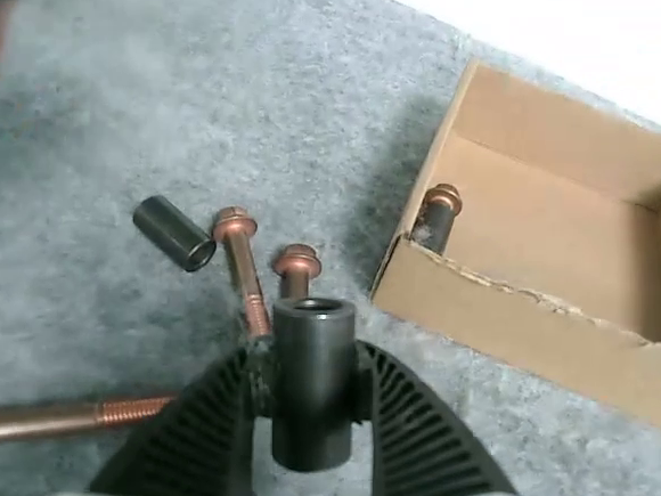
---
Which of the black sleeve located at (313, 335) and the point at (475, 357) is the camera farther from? The point at (475, 357).
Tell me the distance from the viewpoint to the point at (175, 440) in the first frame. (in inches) 3.3 inches.
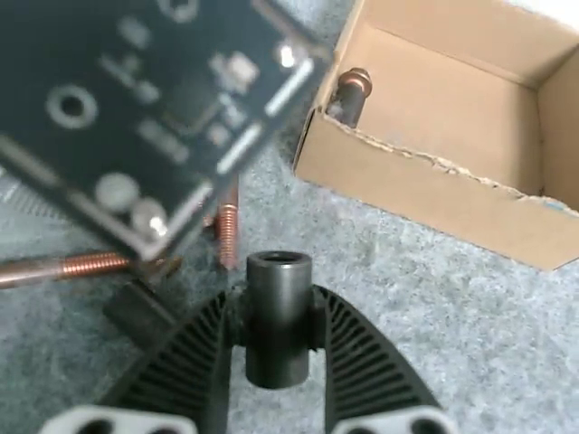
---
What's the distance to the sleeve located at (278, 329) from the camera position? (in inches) 4.4 inches.
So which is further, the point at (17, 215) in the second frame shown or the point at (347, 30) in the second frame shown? The point at (347, 30) in the second frame shown.
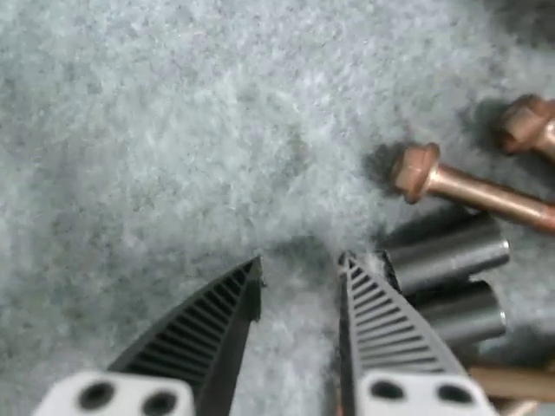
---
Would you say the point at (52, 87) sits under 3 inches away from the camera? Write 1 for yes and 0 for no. 0
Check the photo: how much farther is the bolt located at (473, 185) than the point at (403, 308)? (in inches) 0.9 inches.
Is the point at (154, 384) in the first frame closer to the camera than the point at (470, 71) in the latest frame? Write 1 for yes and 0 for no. 0
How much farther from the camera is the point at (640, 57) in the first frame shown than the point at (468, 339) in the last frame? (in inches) 10.1 inches.
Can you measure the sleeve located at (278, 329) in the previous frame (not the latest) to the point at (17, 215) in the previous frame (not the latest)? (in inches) 5.1 inches.
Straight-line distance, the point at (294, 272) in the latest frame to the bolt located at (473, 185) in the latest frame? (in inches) 2.5 inches.
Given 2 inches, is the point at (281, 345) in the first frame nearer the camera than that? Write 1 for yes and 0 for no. 0
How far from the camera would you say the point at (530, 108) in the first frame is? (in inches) 11.5 inches.
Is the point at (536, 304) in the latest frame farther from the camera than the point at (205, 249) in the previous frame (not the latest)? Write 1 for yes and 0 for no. 0
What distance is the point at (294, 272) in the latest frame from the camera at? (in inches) 5.4 inches.
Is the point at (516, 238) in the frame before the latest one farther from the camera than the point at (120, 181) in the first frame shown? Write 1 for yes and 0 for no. 0
